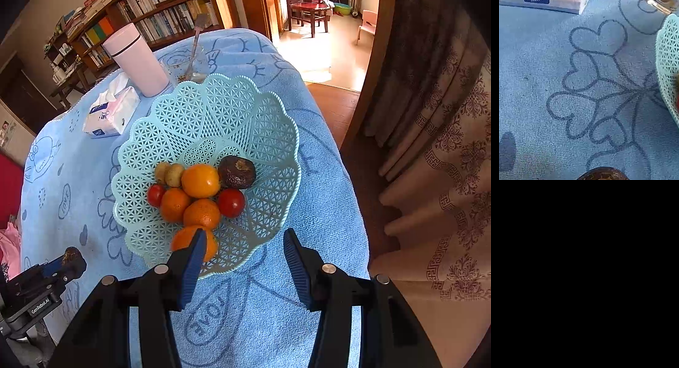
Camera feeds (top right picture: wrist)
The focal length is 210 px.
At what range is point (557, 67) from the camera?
0.738 feet

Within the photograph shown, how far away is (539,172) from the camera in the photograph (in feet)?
0.550

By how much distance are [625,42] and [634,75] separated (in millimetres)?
51

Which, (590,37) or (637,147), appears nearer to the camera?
(637,147)

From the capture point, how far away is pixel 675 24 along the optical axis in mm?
221

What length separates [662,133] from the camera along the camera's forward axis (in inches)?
7.80

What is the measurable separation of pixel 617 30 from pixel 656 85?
3.53 inches

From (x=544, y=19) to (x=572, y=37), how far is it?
5.0 centimetres

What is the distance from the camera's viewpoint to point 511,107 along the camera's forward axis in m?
0.197

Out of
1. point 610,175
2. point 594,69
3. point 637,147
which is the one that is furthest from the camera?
point 594,69

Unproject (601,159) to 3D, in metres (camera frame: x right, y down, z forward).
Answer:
(0.011, 0.063, 0.179)

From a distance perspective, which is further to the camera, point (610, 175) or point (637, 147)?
point (637, 147)

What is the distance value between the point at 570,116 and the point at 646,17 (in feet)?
0.623

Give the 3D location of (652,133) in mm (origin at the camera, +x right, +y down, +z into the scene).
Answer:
(64, 42, 197)

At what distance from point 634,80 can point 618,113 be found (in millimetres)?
46

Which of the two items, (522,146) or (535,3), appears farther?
(535,3)

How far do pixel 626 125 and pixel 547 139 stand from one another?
0.078m

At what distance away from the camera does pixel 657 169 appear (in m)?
0.178

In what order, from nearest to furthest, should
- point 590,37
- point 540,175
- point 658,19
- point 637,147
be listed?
point 540,175, point 637,147, point 590,37, point 658,19

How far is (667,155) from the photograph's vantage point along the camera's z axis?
0.186 m

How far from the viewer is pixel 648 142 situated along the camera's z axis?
19.1 centimetres

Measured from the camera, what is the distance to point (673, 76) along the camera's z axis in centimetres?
22.7

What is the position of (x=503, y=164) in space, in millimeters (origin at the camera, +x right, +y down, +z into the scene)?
(-79, 64, 167)
